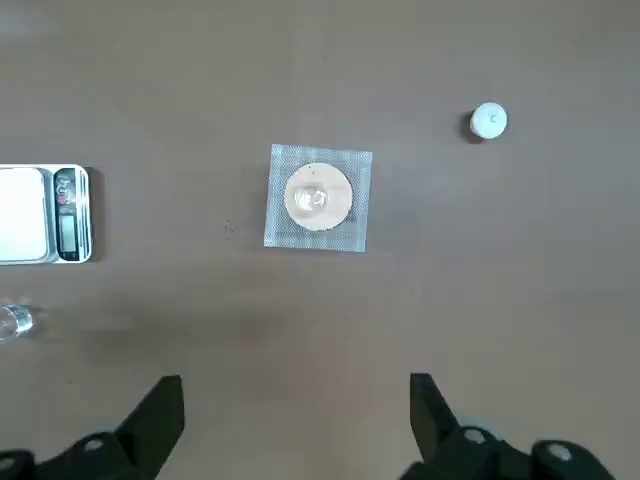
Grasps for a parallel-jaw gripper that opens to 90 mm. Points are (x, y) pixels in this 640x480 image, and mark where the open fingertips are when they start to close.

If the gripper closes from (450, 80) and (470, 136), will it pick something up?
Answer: No

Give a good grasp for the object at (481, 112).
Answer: [[470, 103], [491, 145]]

